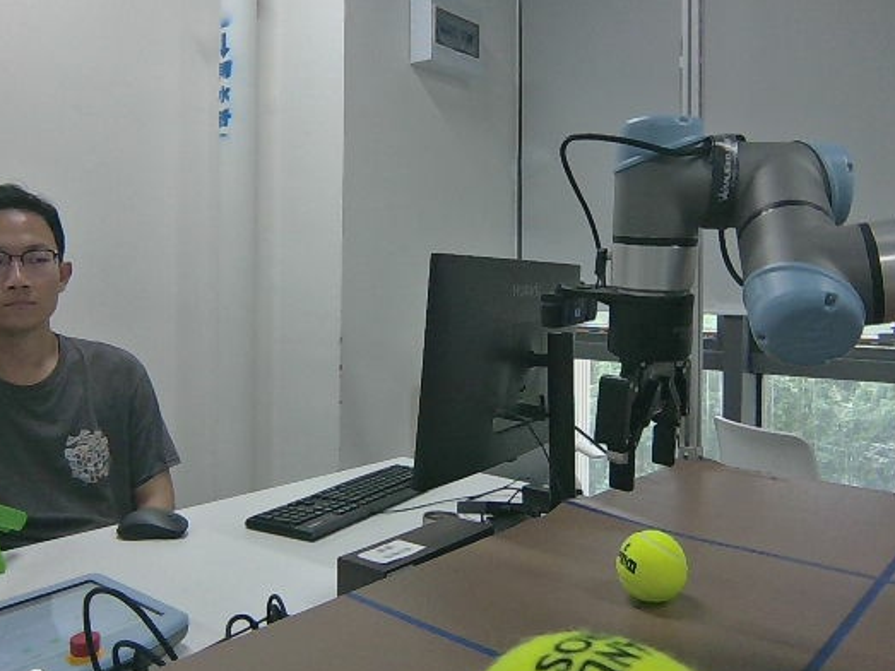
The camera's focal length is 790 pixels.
From this view, does the ball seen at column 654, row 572 appear narrower than 100 millimetres? Answer in JSON.
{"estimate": true}
To get to the monitor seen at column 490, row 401 in this view, which way must the ball slide, left or right? Answer in JSON.
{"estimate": "left"}
depth relative to the camera, the monitor vs the ball: farther or closer? Answer in JSON.
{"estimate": "farther"}
